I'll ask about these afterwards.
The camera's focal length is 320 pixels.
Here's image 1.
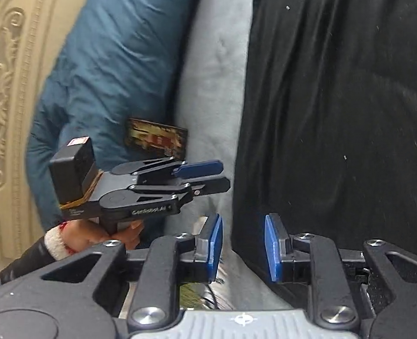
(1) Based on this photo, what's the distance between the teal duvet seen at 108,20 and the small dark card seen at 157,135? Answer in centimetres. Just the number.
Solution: 33.1
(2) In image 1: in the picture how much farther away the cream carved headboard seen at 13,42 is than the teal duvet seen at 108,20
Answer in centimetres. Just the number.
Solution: 29.8
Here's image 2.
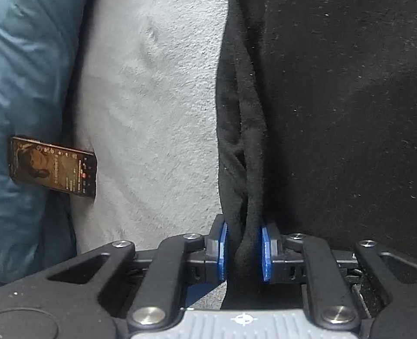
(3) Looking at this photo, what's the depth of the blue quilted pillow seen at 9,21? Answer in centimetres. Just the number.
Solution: 37.7
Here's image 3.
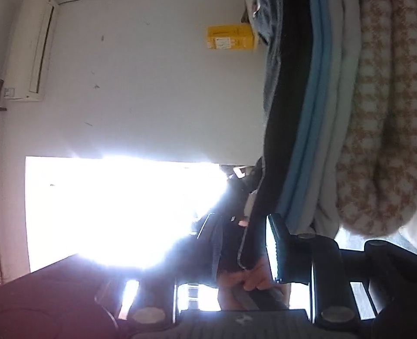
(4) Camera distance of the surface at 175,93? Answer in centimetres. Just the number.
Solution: 187.8
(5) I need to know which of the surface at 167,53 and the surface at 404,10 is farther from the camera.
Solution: surface at 167,53
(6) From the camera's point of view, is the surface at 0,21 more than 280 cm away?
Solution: Nope
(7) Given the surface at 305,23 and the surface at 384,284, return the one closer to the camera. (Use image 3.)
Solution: surface at 384,284
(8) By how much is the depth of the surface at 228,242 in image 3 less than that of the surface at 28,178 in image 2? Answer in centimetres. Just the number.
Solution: 10.1
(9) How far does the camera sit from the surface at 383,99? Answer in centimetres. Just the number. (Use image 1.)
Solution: 21.0
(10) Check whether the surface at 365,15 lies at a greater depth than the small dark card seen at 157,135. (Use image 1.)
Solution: Nope
